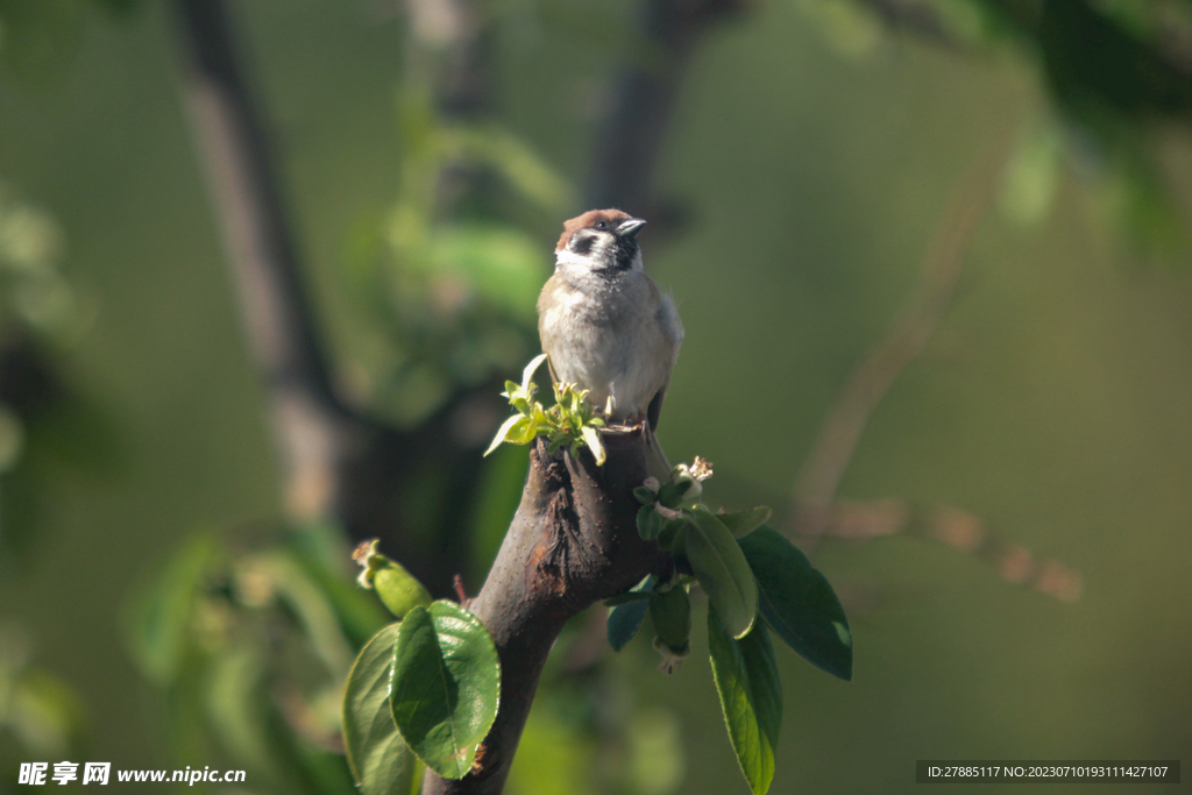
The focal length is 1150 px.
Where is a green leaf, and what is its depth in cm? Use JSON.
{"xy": [445, 686], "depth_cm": 39.4}
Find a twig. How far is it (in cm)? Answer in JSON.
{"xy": [894, 347], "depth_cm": 77.1}
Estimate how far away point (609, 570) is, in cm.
39.6
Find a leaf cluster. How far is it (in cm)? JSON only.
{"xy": [552, 419], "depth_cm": 39.8}
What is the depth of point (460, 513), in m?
0.928
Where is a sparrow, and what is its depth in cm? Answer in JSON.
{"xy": [609, 319], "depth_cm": 55.3}
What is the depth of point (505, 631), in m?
0.412
